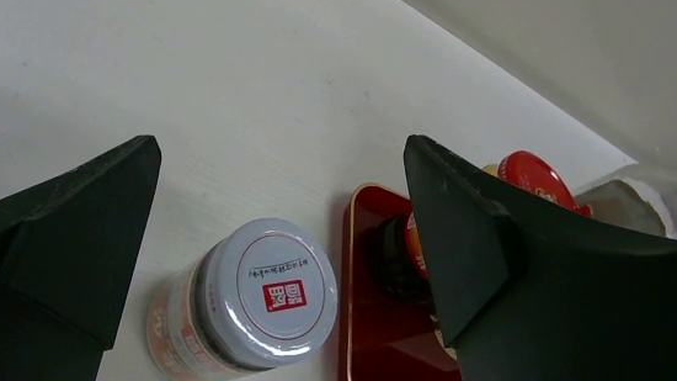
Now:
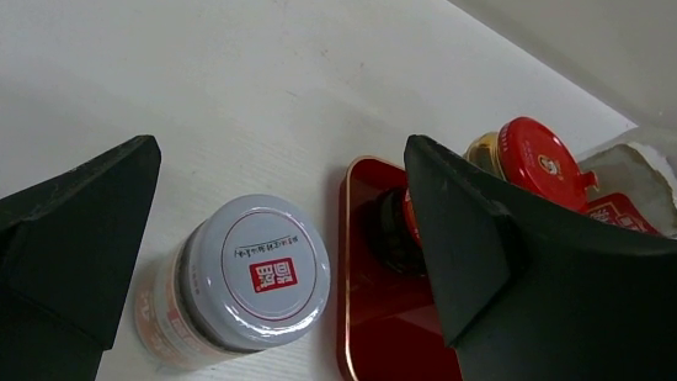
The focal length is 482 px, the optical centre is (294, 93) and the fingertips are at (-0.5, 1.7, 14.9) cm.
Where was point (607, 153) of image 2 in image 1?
[602, 188]
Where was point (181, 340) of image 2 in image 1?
[193, 357]
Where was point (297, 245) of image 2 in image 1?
[307, 268]
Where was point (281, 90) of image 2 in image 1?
[289, 117]
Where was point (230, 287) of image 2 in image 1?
[245, 306]
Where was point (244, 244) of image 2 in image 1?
[258, 265]
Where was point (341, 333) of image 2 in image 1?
[343, 360]
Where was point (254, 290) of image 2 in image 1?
[266, 309]
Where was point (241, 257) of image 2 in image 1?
[255, 277]
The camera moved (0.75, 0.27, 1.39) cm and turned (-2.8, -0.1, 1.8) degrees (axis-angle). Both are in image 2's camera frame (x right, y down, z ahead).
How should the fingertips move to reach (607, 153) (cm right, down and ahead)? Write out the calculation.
Same point in image 1: (602, 188)
Lens distortion: small
With the camera's turn undone = (602, 188) rotated by (2.8, 0.1, -1.8) degrees = (603, 154)
Disparity in x = 603 - 607 = -4 px, too small to triangulate
Depth by eye ≈ 29.2 cm
Right of the camera ≈ 19.2 cm
Down from the camera ≈ 3.7 cm
From the fingertips = (right, down, depth) - fingertips = (19.2, 3.7, 29.2) - (-0.5, 1.7, 14.9) = (19.7, 2.0, 14.3) cm
Would closing now pinch that exact spot? no
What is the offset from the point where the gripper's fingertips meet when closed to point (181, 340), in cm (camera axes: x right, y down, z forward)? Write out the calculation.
Same point in image 1: (193, 357)
Lens distortion: small
With the camera's turn undone = (193, 357) rotated by (2.8, 0.1, -1.8) degrees = (204, 330)
Disparity in x = 204 - 181 = 23 px
Pixels from centre = 204 - 294 = -90 px
Depth = (focal length · move right - pixels from centre · move ahead) / disparity = (482 · 0.75 - (-90) · 1.39) / 23 = (361.5 - (-125.1)) / 23 = 486.6 / 23 = 21.2 cm
Right of the camera = (x - centre x) · depth / focal length = (181 - 294) · 21.2 / 482 = -5.0 cm
Down from the camera = (y - centre y) · depth / focal length = (340 - 93) · 21.2 / 482 = 10.9 cm
From the fingertips = (right, down, depth) - fingertips = (-5.0, 10.9, 21.2) - (-0.5, 1.7, 14.9) = (-4.5, 9.2, 6.3) cm
Would closing now pinch that exact spot? no
